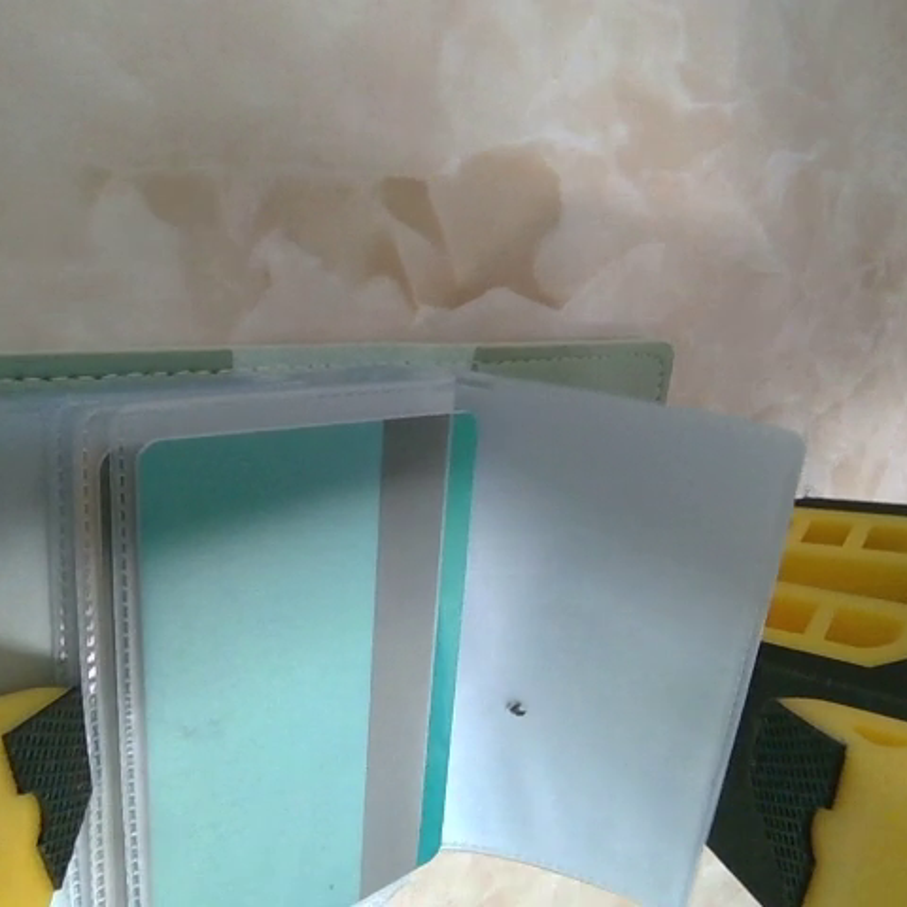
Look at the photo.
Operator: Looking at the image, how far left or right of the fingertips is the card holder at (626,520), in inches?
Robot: 1.1 inches right or so.
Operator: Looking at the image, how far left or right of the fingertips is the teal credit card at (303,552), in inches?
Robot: 0.7 inches left or so.
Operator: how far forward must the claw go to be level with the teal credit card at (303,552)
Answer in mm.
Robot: Around 19 millimeters to go.
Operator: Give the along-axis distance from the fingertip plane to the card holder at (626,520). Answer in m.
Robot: Estimated 0.022 meters.
